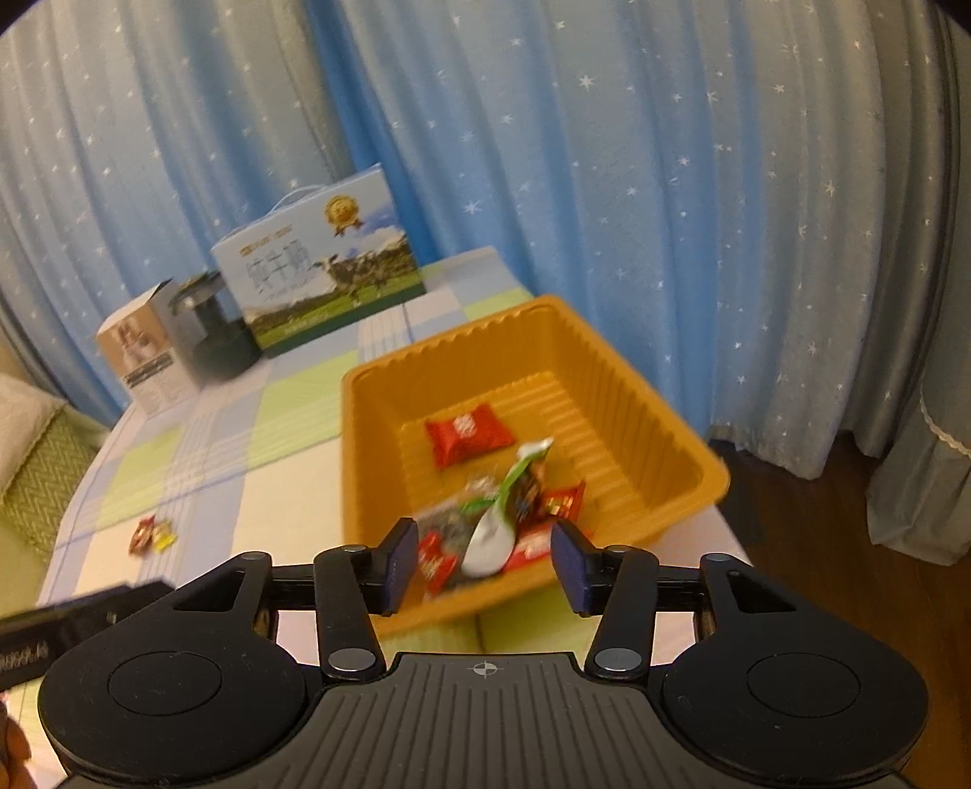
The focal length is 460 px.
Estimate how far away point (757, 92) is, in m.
0.550
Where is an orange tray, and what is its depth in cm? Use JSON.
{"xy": [547, 374], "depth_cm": 42.9}
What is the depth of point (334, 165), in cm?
65.2
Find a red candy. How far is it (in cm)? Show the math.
Pixel: (473, 434)
Edge pixels: (433, 445), (500, 421)
Apparent size = sqrt((500 - 433)**2 + (445 - 421)**2) = 71 px
Real size ~ 5.9 cm
Distance = focal length * real size / apparent size = 460 * 5.9 / 71 = 38.2 cm
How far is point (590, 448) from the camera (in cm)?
34.7
